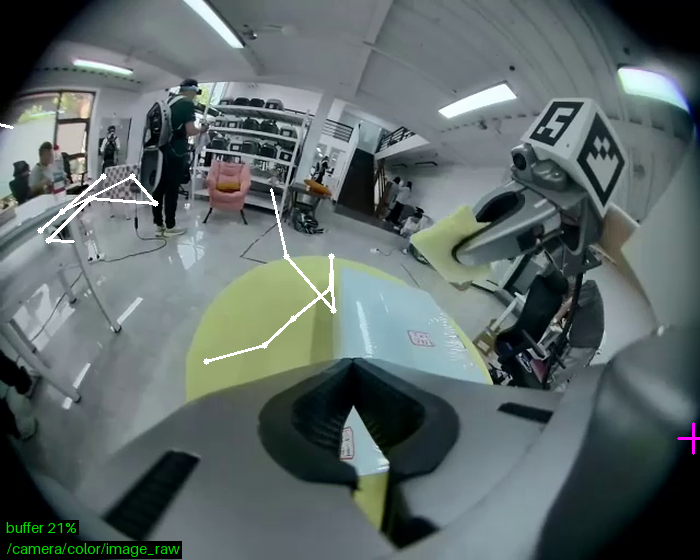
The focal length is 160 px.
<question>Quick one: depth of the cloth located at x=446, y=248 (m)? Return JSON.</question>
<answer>{"value_m": 0.15}</answer>
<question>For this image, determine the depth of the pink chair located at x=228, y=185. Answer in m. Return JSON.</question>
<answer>{"value_m": 1.89}</answer>
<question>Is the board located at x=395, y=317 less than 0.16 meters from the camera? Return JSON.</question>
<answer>{"value": false}</answer>
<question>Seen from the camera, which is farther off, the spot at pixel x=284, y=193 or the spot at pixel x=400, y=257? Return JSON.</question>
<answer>{"value": "spot at pixel x=400, y=257"}</answer>
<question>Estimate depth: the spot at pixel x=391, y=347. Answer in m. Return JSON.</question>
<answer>{"value_m": 0.20}</answer>
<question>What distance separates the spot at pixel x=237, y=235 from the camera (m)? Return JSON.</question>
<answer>{"value_m": 1.81}</answer>
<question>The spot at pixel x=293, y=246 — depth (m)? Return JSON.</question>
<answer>{"value_m": 2.08}</answer>
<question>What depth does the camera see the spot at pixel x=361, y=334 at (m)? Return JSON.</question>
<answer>{"value_m": 0.21}</answer>
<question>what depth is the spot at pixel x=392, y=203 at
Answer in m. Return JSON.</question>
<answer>{"value_m": 5.23}</answer>
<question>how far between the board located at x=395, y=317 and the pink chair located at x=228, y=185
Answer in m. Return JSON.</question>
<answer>{"value_m": 2.86}</answer>
